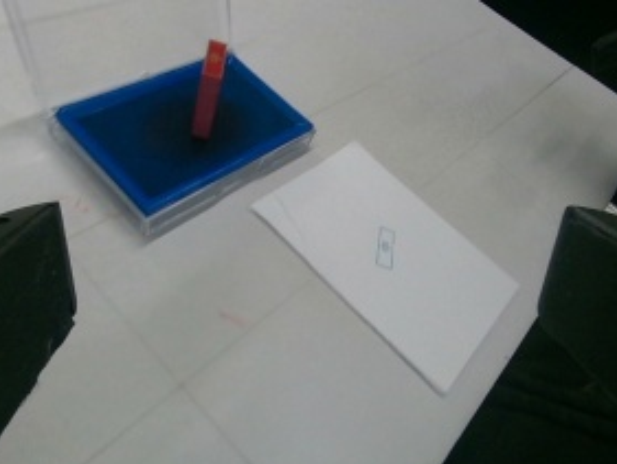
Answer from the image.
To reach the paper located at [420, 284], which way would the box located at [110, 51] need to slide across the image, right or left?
right
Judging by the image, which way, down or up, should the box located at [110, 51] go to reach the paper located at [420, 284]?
down
